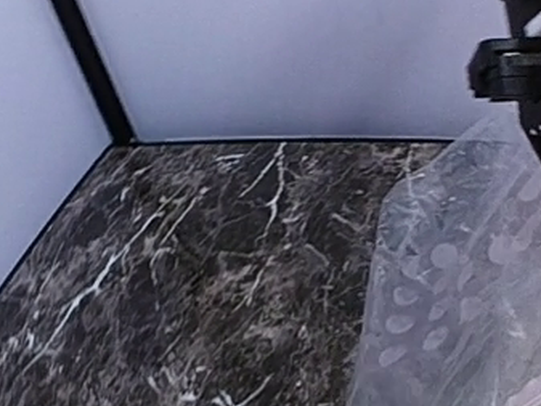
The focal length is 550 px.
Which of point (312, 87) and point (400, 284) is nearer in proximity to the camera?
point (400, 284)

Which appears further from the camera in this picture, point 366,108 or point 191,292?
point 366,108

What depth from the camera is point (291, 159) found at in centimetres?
71.3

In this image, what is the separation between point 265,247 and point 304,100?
28.2 cm

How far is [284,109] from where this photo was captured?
0.81m

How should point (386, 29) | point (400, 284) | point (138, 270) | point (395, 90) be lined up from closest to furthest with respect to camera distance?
point (400, 284)
point (138, 270)
point (386, 29)
point (395, 90)

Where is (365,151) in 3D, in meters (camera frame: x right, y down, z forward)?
(0.119, -0.065, 0.689)

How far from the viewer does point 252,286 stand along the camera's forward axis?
55.5 cm

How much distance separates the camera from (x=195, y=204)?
0.69m

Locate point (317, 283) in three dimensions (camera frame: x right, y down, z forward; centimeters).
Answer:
(4.6, 7.9, 54.1)

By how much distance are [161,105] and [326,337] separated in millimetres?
529

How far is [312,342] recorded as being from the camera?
0.49 metres

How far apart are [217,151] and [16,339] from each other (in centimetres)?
36.9

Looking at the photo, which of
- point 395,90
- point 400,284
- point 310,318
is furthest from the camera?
point 395,90

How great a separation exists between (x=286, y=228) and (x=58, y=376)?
29.4 cm

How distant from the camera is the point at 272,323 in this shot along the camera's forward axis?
20.26 inches

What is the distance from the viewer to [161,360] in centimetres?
50.8

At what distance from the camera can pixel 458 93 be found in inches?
27.77

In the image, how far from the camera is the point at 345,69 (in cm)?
73.6

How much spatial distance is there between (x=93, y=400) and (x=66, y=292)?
16.9 cm

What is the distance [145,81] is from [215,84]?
0.404 feet

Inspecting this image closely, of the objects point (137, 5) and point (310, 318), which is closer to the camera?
point (310, 318)

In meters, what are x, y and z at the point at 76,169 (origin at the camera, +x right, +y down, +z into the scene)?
(-0.305, -0.057, 0.832)
